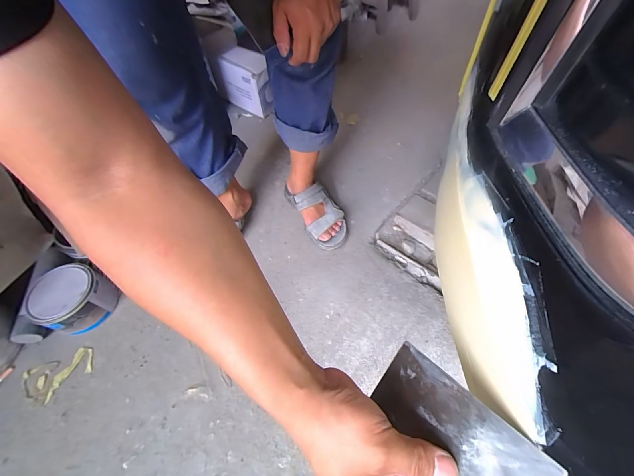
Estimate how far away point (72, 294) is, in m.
0.567
